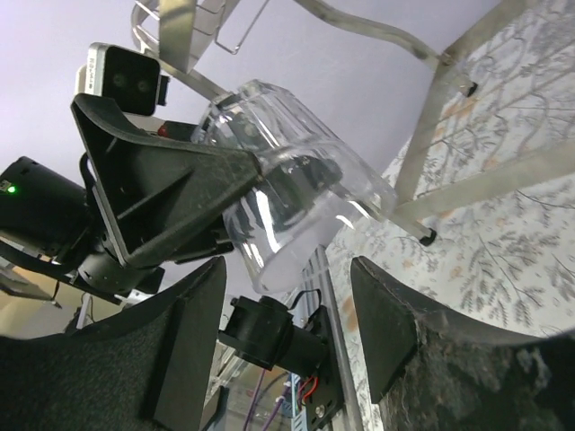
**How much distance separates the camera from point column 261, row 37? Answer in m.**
0.628

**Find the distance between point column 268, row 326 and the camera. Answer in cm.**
46.3

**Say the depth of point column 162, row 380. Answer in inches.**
3.0

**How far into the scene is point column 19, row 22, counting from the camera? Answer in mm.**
620

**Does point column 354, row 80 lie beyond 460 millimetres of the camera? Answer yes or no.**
yes

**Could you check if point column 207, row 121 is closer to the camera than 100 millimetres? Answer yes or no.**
no

